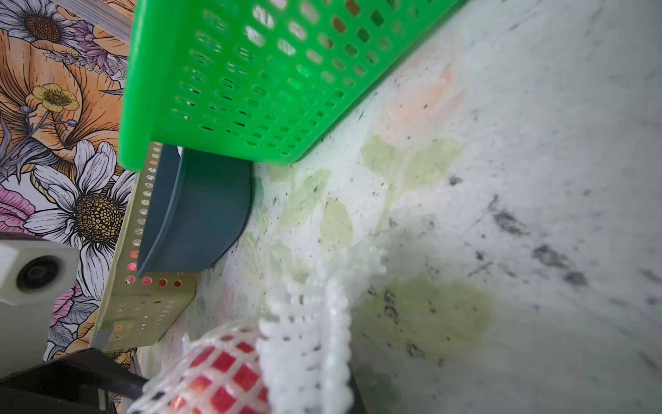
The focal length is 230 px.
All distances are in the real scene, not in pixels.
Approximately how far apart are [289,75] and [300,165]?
7.2 centimetres

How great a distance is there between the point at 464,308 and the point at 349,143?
0.099m

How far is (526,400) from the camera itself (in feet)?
0.215

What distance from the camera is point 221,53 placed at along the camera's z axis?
0.089 m

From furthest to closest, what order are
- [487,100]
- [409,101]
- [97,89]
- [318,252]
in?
[97,89] → [318,252] → [409,101] → [487,100]

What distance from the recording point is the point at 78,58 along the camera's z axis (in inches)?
21.26

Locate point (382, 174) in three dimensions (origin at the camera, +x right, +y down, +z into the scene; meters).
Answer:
(0.029, -0.020, 0.118)

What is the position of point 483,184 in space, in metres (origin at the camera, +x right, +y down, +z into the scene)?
(0.058, -0.011, 0.084)

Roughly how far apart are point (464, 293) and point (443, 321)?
0.012 meters

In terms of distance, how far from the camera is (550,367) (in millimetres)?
63

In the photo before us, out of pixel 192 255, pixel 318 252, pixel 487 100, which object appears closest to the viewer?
pixel 487 100

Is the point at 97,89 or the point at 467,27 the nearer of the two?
the point at 467,27

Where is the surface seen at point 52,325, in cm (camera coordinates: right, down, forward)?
(-55.3, 20.5, 46.7)

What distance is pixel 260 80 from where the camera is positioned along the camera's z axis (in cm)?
10.3

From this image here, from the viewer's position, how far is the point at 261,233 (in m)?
0.197

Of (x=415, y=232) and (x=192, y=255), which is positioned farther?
(x=192, y=255)

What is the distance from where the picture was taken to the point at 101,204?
0.535 m

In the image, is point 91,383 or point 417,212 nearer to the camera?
point 417,212

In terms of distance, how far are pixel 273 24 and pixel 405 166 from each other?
7.6 centimetres

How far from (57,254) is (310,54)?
0.646ft

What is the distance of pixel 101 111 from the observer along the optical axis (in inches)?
21.93

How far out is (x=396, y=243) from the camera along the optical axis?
104 mm

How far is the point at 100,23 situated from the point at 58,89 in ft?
0.603
